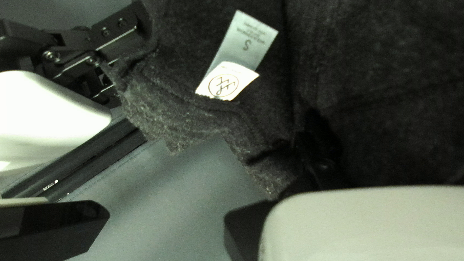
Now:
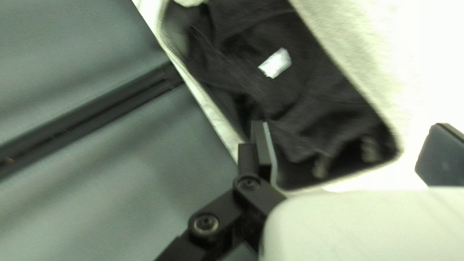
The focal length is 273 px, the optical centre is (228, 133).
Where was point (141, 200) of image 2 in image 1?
[210, 216]
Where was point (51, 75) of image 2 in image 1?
hidden
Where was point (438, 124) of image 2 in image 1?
moved
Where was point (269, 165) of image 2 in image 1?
on the gripper
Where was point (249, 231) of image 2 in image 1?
on the gripper
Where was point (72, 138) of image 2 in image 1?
[131, 147]
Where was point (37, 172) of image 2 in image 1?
[97, 186]
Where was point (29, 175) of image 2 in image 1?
[89, 190]
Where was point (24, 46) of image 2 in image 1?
hidden
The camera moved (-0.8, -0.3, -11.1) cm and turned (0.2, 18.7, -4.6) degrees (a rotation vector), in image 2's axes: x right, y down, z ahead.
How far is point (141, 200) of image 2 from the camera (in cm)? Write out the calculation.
Match in image 1: (210, 216)
Lens distortion: small
Corrected for the turn = (210, 216) rotated by (-0.2, -18.7, 4.6) degrees = (108, 218)
Disparity in x = 108 − 141 = -33 px
Pixels from centre = 108 − 228 = -120 px
Depth = (focal length × move right − pixels from centre × move ahead) / disparity = (273 × (-0.8) − (-120) × (-11.1)) / (-33) = (-218.4 − 1332) / (-33) = -1550.4 / (-33) = 47.0 cm
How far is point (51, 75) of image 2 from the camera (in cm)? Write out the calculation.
Match in image 1: hidden, so can't triangulate
Estimated depth ≈ 43.4 cm
